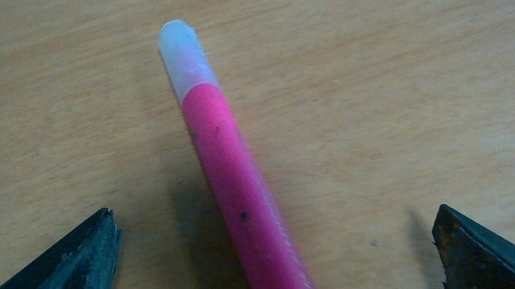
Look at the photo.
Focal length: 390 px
The lateral offset of the white rounded cap at pixel (184, 58) from the gripper fingertips is 2.7 centimeters left.
Measured along the approach axis, the fingertips are short of the white rounded cap at pixel (184, 58) by 5.3 centimeters.
